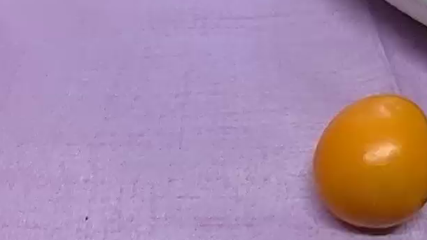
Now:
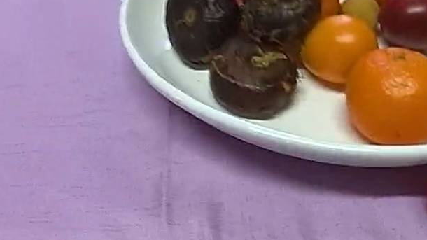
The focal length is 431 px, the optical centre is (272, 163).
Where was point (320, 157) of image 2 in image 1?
out of view
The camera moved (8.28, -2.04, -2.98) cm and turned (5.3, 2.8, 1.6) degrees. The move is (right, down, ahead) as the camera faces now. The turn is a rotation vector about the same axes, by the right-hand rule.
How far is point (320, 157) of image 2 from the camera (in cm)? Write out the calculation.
Same point in image 1: out of view, so can't triangulate
Depth by eye ≈ 16.0 cm
